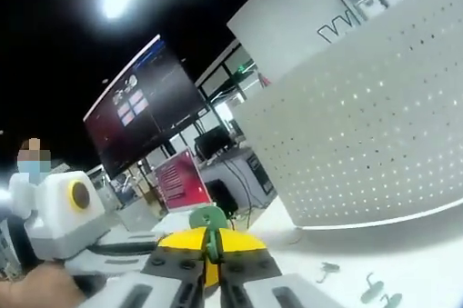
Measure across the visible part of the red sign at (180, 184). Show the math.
Real span ≈ 22.2 cm
Edges: (169, 159), (189, 205)
Span in the image = √((189 - 169)² + (205 - 159)²) = 50 px
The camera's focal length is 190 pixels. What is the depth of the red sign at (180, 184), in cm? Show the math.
Depth = focal length · real span / span in the image = 190 · 22.2 / 50 = 84.4 cm
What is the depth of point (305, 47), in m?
2.24
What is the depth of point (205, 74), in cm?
463.5
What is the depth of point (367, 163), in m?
0.25
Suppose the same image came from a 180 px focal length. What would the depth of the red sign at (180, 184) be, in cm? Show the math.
Depth = focal length · real span / span in the image = 180 · 22.2 / 50 = 79.9 cm
